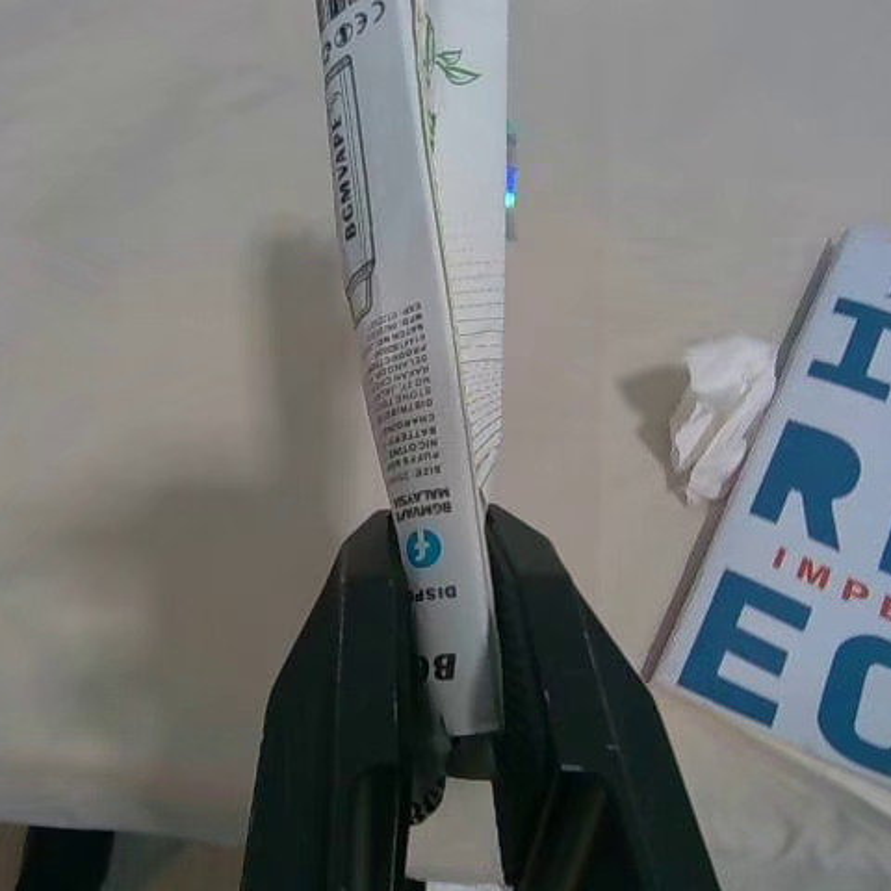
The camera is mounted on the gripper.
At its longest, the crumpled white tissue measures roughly 53 millimetres.
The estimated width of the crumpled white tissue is 27 millimetres.
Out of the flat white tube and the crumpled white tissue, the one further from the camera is the crumpled white tissue.
